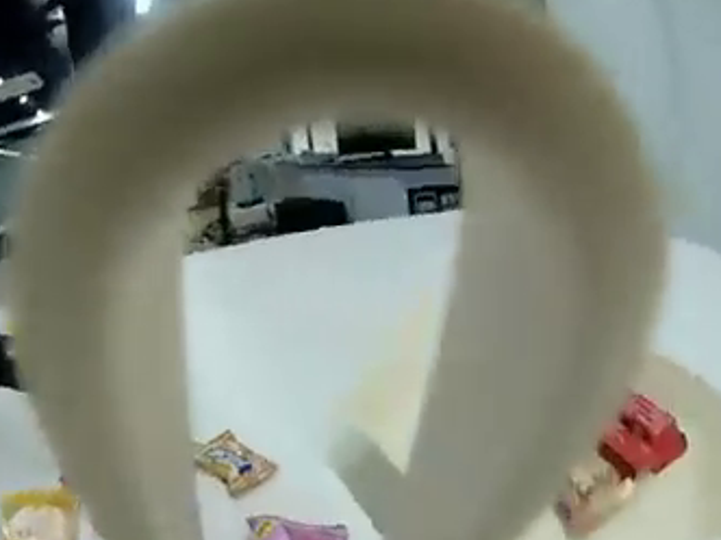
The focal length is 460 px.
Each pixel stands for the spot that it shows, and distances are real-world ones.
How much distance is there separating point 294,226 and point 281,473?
2.674 meters

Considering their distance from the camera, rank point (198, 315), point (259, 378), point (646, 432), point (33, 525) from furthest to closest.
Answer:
point (198, 315)
point (259, 378)
point (646, 432)
point (33, 525)

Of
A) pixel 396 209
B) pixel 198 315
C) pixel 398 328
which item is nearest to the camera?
pixel 398 328

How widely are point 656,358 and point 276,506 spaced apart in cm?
23.5

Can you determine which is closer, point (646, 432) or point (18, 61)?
point (646, 432)

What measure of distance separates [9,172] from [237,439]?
5298mm

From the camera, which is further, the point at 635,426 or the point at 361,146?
the point at 361,146

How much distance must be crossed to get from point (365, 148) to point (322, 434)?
9.625ft

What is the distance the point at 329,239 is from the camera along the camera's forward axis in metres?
0.715

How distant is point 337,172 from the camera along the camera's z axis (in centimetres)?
275.9

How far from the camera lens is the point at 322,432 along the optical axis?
0.235 m

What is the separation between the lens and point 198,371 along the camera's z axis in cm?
30.7

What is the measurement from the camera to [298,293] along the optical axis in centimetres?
46.5

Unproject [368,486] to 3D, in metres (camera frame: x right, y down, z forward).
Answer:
(0.006, 0.098, 0.192)

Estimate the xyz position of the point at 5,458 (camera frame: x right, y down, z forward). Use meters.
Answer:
(-0.218, 0.107, 0.202)

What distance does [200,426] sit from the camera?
9.51 inches

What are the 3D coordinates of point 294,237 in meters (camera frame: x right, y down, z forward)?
(-0.106, -0.054, 0.750)

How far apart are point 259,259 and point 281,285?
135 millimetres

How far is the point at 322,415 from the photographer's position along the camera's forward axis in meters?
0.251

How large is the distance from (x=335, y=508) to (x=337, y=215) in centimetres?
258.0

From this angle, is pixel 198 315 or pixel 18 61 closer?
pixel 198 315

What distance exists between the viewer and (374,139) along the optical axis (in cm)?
302.6

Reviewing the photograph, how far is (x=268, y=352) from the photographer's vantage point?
33.4 cm
